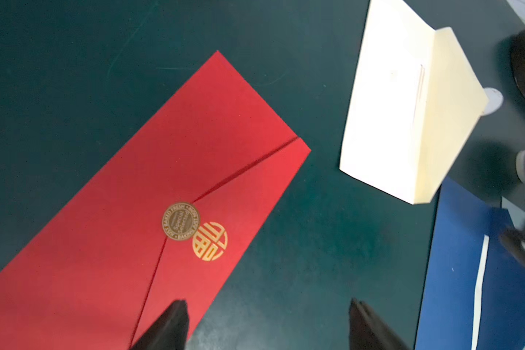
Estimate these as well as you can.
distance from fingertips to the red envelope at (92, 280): 11.9 cm
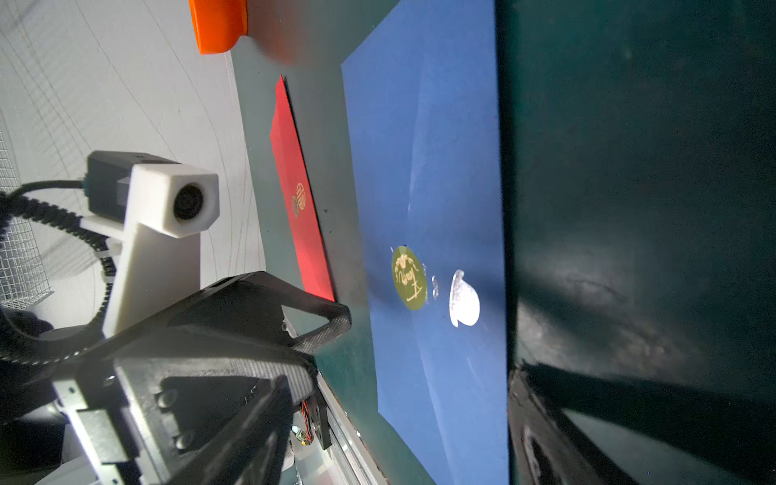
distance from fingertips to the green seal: 5.1 cm
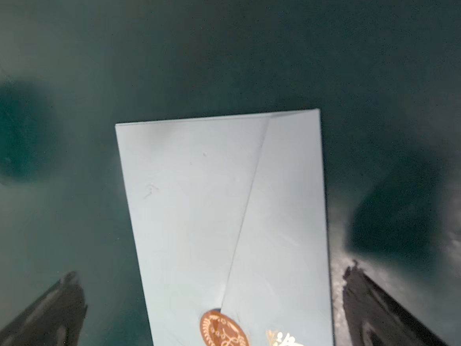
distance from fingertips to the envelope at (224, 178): 4.6 cm
